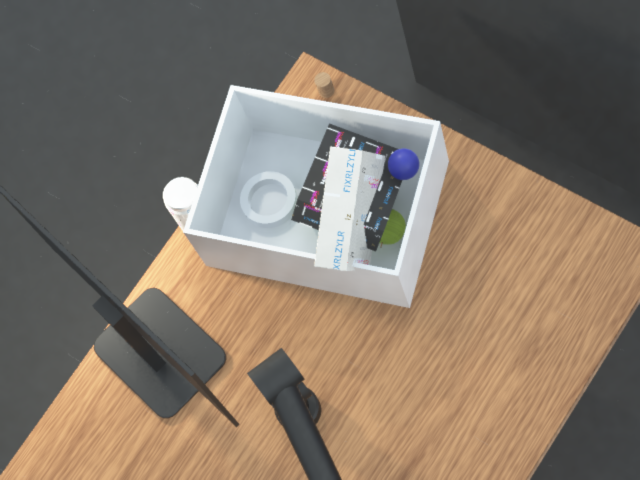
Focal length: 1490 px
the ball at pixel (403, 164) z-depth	2.64 m
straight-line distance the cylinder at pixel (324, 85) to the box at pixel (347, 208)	0.41 m
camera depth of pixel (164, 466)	2.68 m
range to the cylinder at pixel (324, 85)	2.86 m
